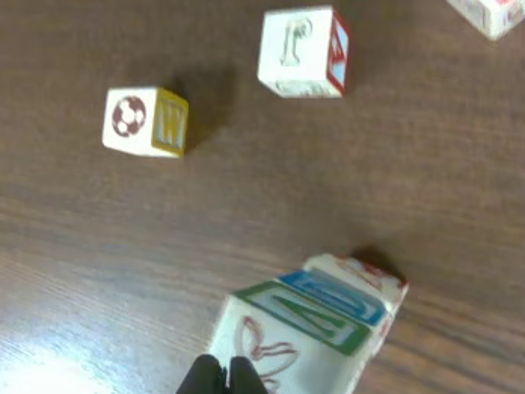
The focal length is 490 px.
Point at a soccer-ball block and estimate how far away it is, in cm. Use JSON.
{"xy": [145, 112], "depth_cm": 23.9}
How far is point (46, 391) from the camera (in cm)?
29.6
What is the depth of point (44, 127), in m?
0.315
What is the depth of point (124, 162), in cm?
28.2
